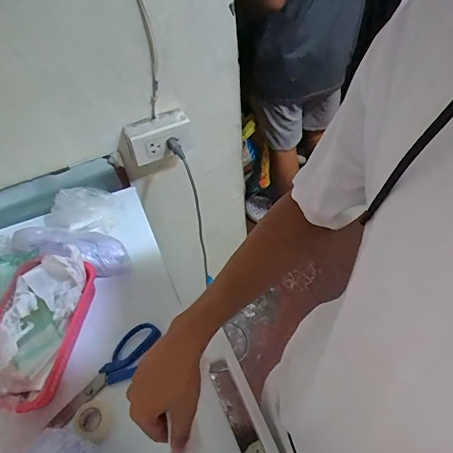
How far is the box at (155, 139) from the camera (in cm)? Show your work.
Opposite edges: (128, 148), (190, 126)
Real span ≈ 13.0 cm
Span in the image = √((190 - 128)² + (148 - 126)²) = 66 px
Focal length ≈ 390 px
Distance = focal length × real span / span in the image = 390 × 13.0 / 66 = 76.8 cm
